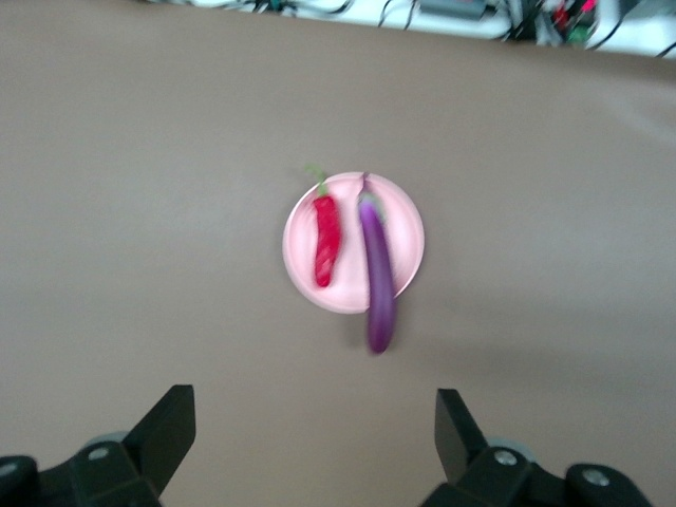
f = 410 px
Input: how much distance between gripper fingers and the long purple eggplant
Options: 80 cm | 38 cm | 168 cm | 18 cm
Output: 38 cm
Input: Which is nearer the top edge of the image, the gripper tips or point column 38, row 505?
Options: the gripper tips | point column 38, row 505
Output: the gripper tips
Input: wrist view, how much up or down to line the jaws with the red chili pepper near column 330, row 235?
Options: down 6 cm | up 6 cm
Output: up 6 cm
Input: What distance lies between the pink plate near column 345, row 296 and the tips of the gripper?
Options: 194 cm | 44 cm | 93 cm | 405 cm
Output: 44 cm
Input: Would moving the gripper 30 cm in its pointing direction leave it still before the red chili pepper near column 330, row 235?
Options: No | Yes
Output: Yes
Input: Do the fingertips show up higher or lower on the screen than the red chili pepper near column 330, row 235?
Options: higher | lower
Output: lower
